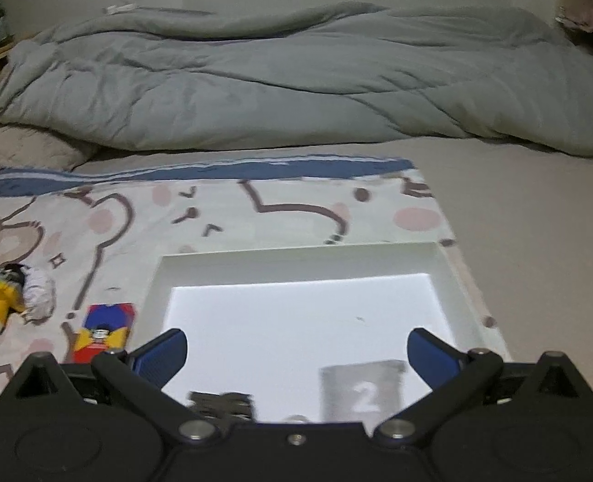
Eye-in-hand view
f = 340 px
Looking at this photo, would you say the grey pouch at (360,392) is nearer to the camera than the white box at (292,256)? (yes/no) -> yes
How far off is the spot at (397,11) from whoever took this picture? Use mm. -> 803 millimetres, roughly.
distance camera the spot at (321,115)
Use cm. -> Depth: 64.3 centimetres.
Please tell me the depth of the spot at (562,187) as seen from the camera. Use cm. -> Somewhere near 55.5 centimetres.
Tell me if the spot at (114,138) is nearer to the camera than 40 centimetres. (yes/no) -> no
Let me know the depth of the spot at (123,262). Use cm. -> The spot at (123,262) sits about 41.5 centimetres away.
